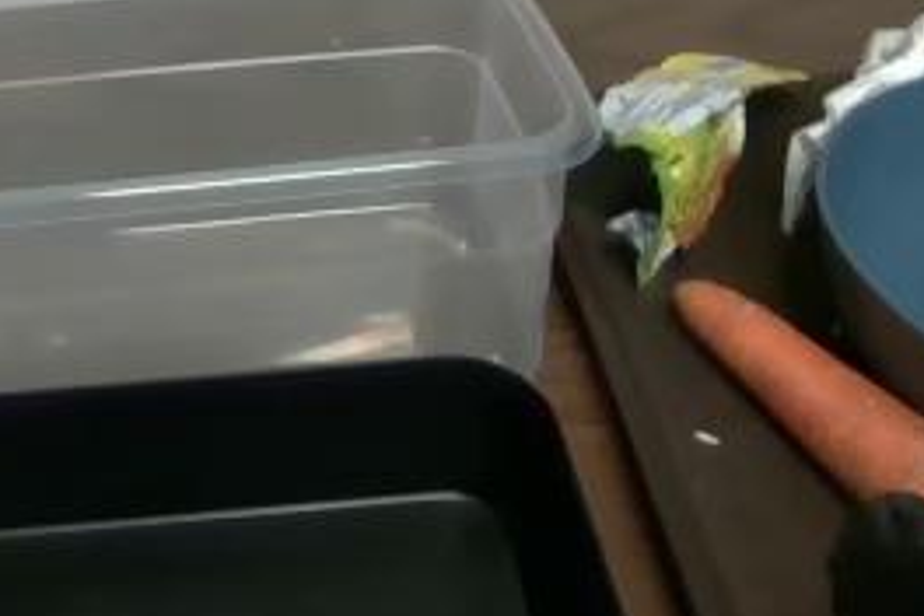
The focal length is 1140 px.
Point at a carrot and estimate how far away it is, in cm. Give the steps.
Location: (883, 449)
Opposite edges: (838, 476), (889, 397)
Size in the image = sqrt((889 - 838)^2 + (476 - 397)^2) = 94 px
Actual size: about 2.5 cm
Depth = focal length * actual size / size in the image = 1140 * 2.5 / 94 = 30.3 cm
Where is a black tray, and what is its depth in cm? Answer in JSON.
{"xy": [222, 575], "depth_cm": 28.6}
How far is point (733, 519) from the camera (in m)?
0.29
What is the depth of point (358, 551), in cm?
29.0
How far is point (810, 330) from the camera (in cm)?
35.2
